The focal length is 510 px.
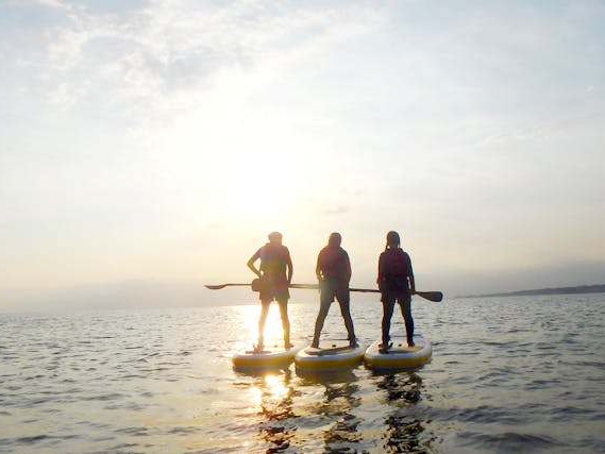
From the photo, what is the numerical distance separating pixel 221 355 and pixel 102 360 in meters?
4.34

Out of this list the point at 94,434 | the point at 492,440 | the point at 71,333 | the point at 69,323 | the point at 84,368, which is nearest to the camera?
the point at 492,440

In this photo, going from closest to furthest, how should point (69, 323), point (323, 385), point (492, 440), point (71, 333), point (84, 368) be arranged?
point (492, 440)
point (323, 385)
point (84, 368)
point (71, 333)
point (69, 323)

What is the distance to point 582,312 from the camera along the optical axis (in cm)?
4537

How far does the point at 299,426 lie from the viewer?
774 cm

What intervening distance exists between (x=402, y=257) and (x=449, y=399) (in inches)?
188

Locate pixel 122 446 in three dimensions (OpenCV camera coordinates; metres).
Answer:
(-2.60, 3.17, 7.29)

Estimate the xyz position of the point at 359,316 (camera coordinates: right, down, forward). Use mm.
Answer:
(6871, 10727, 60845)

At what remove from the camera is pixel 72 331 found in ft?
147

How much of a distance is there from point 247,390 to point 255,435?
370cm

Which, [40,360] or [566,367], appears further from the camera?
[40,360]

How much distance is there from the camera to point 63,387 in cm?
1263

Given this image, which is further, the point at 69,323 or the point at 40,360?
the point at 69,323

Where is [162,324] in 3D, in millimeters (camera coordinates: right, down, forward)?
(-14870, 10387, 53515)

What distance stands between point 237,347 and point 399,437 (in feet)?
53.0

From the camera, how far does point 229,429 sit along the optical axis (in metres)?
7.91

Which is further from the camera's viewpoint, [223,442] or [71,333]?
[71,333]

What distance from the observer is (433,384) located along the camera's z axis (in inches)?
429

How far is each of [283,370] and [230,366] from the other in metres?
2.33

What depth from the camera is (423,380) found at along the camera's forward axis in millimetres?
11427

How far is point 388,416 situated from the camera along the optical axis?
8.21m

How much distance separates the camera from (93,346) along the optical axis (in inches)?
1032

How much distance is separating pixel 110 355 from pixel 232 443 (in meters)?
15.2
